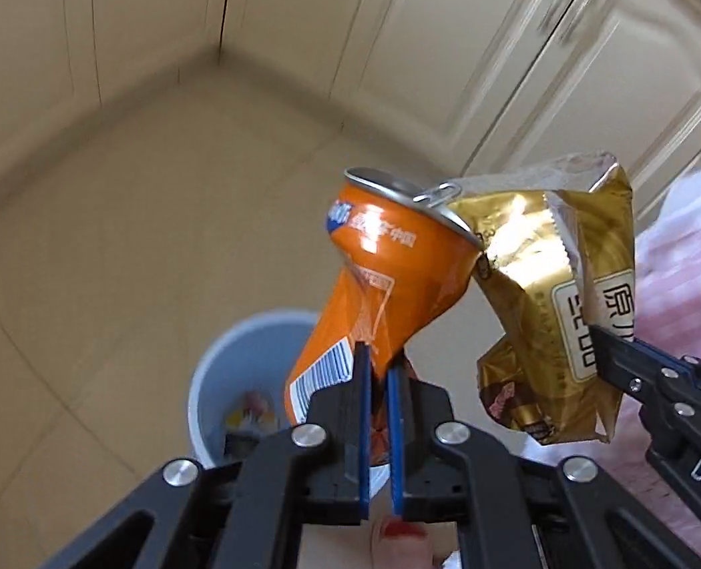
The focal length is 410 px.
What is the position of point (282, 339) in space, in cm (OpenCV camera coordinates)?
(-8.7, 7.1, 52.1)

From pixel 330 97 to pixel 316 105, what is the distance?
0.06 metres

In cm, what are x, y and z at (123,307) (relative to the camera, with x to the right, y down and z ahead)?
(-42.5, 5.1, 68.6)

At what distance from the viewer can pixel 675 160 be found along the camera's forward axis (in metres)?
0.64

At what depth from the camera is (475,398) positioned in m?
0.79

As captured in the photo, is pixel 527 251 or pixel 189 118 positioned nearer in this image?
pixel 527 251

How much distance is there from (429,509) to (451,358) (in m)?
0.79

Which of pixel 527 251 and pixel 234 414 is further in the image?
pixel 234 414

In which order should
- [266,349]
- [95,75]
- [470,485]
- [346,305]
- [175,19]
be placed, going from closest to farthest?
[470,485] → [346,305] → [266,349] → [95,75] → [175,19]

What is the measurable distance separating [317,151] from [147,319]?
59.9 centimetres

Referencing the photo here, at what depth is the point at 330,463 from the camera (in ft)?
0.26

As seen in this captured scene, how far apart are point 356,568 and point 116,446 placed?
1.455 ft

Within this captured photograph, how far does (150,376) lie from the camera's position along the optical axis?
645 millimetres

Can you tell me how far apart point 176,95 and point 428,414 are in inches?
46.34

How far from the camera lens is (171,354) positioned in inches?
26.63

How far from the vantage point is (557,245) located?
0.440ft

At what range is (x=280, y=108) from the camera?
107.4cm

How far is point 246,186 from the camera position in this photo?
0.90 meters

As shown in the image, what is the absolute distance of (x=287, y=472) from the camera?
70 mm

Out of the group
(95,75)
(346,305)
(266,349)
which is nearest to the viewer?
(346,305)

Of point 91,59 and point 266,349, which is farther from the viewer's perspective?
point 91,59

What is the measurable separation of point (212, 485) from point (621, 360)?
13.8cm

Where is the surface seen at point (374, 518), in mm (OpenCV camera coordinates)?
(35, 405, 625)
